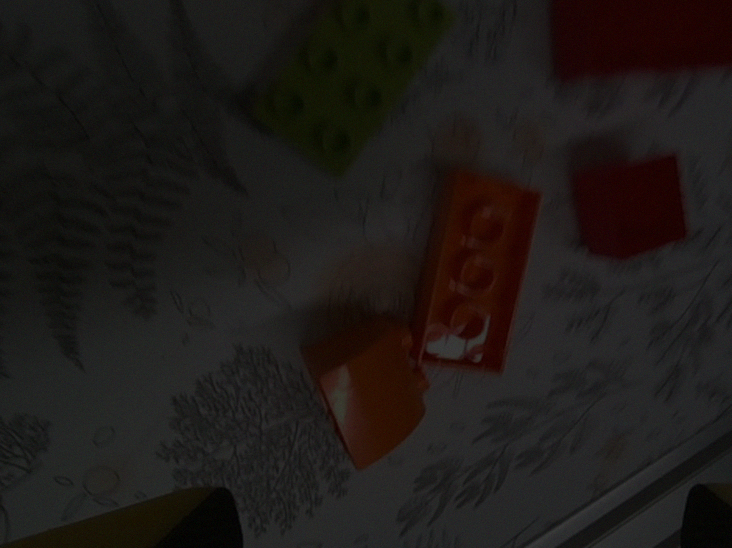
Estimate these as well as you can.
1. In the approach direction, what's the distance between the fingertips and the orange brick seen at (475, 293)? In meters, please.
around 0.11 m
